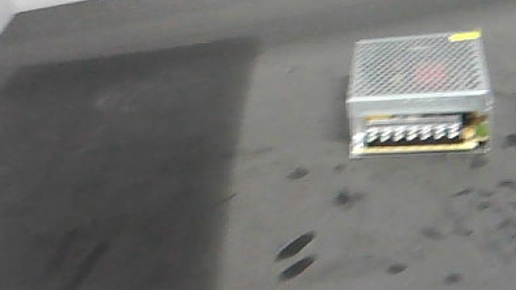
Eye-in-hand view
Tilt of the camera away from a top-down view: 60 degrees
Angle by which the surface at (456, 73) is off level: 1 degree
